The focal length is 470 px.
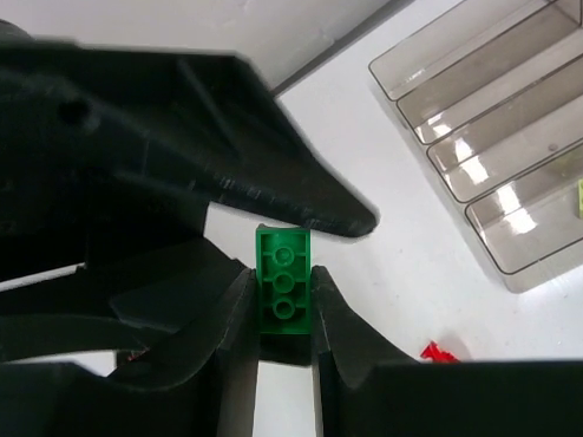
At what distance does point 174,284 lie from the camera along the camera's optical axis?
0.160m

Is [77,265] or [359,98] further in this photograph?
[359,98]

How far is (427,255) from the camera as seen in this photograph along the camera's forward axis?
48.7cm

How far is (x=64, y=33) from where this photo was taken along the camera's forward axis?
0.617 meters

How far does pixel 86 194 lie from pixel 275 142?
6.7 cm

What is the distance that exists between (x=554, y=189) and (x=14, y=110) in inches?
18.38

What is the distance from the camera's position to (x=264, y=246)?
0.449 ft

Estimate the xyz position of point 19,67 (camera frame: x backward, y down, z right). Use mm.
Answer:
(-114, -37, -66)

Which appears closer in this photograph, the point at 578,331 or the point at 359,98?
the point at 578,331

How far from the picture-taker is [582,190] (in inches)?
16.37

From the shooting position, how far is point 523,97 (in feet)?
1.657

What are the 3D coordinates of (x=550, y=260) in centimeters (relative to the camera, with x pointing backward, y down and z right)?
(-42.4, 3.9, 24.0)

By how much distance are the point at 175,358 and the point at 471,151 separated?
0.491 metres

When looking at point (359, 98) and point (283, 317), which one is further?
point (359, 98)

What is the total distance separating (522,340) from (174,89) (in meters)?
0.386

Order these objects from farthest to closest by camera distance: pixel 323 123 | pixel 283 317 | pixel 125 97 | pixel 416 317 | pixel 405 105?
pixel 323 123, pixel 405 105, pixel 416 317, pixel 125 97, pixel 283 317

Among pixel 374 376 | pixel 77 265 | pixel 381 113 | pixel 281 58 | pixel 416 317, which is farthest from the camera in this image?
pixel 281 58

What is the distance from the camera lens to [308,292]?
12.6 centimetres

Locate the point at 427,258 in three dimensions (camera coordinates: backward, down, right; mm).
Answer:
(-487, 42, 143)

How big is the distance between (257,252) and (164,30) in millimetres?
621

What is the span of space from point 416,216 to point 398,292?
8.7 centimetres

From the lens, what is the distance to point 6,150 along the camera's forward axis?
13.0cm

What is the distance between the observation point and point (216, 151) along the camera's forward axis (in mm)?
127
